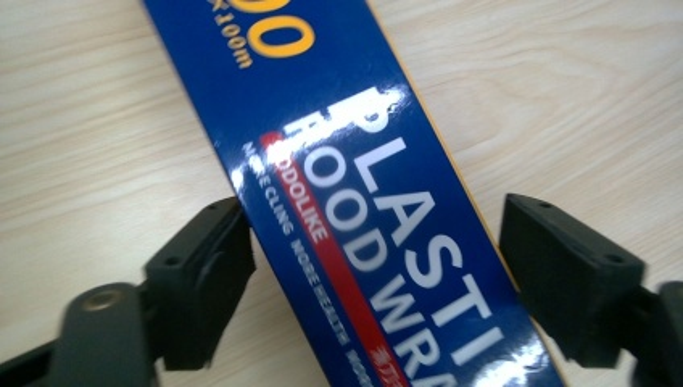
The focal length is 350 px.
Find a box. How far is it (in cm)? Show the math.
Position in the image: (380, 250)
Edges: (260, 239), (441, 148)
Size in pixels = sqrt((441 - 260)^2 + (239 - 148)^2) = 203 px
Actual size: about 4.9 cm
Depth = focal length * actual size / size in pixels = 350 * 4.9 / 203 = 8.4 cm
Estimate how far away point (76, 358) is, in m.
0.050
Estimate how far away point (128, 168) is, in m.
0.125
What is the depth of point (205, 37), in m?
0.083
